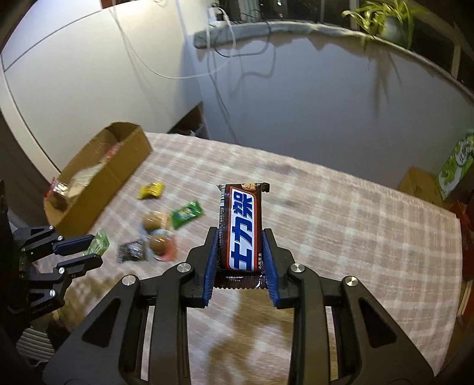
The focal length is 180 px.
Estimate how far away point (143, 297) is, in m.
0.061
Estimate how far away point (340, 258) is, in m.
0.168
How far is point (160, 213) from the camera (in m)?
0.241
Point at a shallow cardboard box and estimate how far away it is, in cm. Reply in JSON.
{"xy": [102, 189], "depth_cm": 25.3}
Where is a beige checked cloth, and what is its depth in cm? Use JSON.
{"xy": [341, 225], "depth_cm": 19.3}
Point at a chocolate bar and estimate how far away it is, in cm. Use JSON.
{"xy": [239, 261], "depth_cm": 10.0}
